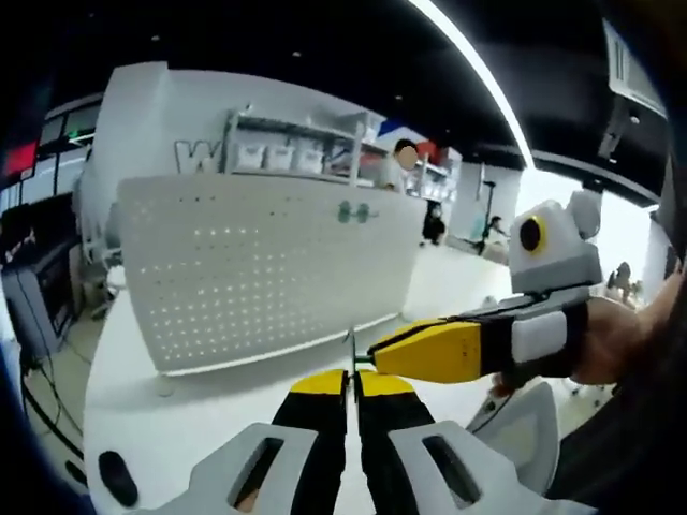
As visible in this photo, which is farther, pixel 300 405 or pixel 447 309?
pixel 447 309

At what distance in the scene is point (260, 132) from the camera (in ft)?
7.432

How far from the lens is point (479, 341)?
82 millimetres

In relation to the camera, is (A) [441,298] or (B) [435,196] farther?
(B) [435,196]

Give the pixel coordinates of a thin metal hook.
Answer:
(353, 352)

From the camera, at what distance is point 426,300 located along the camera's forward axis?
0.838 metres

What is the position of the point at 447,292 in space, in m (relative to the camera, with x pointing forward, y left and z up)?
(0.946, -0.446, -0.135)

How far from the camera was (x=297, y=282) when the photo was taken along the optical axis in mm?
445

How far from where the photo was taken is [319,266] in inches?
18.31

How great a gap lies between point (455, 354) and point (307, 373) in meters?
0.414

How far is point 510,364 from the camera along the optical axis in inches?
3.08

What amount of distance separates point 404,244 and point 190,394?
62.7cm

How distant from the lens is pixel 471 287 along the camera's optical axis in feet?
3.451

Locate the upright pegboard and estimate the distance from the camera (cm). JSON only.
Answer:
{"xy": [258, 269], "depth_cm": 38.4}

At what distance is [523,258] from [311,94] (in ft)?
11.094

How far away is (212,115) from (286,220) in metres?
2.640

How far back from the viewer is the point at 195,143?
1899mm

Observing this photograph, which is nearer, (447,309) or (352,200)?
(352,200)

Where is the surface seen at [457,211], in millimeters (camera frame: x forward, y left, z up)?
(4904, -2641, 1196)
